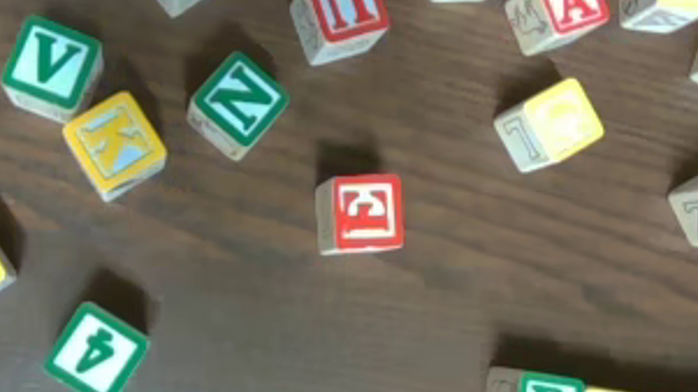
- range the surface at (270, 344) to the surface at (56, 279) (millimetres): 94
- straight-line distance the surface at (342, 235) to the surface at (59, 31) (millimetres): 137
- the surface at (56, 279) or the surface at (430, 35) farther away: surface at (430, 35)
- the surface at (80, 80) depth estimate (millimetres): 287
